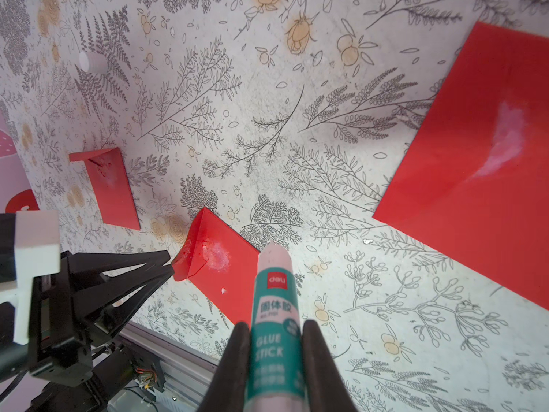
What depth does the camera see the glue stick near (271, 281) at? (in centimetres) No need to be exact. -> 10cm.
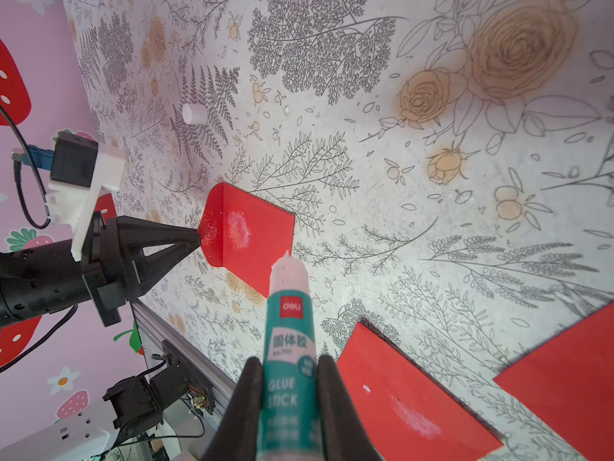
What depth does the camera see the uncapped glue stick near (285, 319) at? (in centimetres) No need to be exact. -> 10cm.
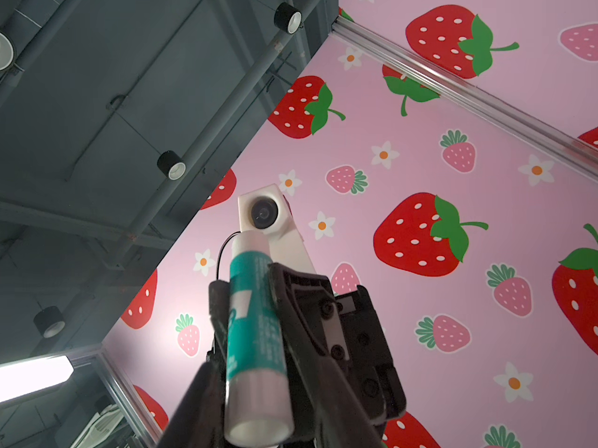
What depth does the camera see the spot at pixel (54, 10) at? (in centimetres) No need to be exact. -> 122cm.
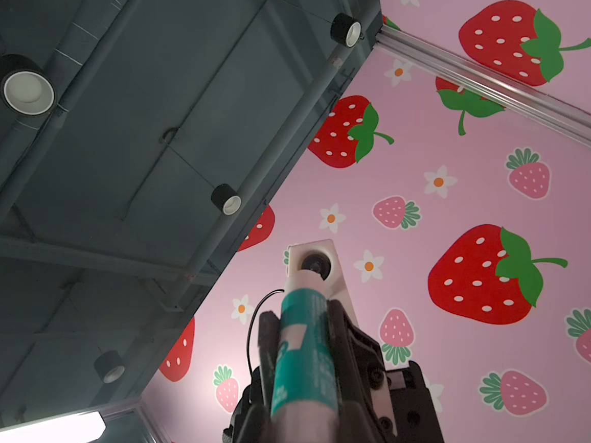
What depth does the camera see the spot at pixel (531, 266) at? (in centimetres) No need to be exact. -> 61cm.
